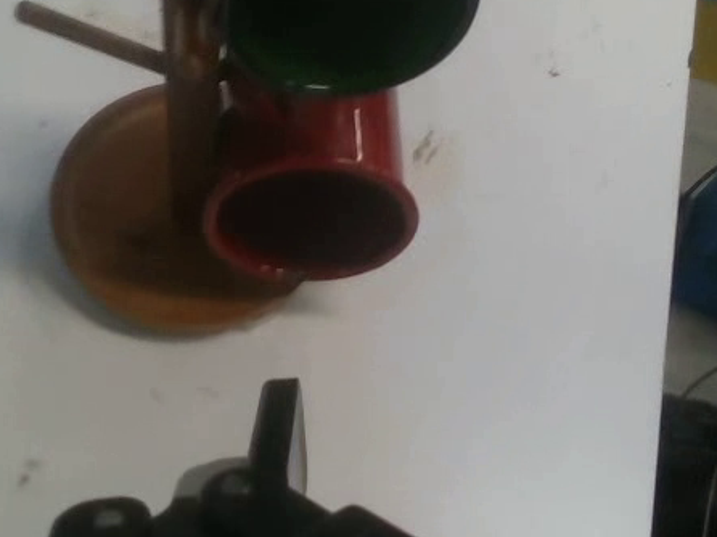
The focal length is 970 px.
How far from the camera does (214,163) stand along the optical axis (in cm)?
45.7

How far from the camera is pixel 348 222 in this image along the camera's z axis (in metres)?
0.489

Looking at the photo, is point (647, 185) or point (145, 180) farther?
point (647, 185)

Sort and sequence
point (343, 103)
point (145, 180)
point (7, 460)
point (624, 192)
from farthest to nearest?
point (624, 192) → point (145, 180) → point (7, 460) → point (343, 103)

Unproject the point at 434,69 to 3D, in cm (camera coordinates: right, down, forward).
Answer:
(4.8, -12.4, 60.4)

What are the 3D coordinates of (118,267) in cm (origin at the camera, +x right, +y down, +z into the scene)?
(-12.4, 0.0, 50.1)

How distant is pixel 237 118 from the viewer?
0.434 m

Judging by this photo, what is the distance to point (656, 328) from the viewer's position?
1.807ft

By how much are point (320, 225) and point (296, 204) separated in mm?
17

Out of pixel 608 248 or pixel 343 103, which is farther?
pixel 608 248

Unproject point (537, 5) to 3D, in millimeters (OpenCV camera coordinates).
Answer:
(118, -173, 637)

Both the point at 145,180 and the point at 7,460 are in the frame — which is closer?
the point at 7,460

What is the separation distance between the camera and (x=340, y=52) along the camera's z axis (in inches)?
14.48

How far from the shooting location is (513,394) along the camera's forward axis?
20.56 inches

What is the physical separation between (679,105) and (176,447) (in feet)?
1.230

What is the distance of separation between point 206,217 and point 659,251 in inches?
10.96

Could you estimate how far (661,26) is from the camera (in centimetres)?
64.4

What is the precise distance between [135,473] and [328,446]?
0.313 feet

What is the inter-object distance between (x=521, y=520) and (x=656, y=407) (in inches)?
3.96

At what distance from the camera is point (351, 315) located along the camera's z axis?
0.527 meters

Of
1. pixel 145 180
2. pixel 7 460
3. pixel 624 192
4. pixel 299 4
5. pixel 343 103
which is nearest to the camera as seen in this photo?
pixel 299 4

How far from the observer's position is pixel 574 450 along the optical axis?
51.4 cm

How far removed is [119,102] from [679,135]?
1.114ft
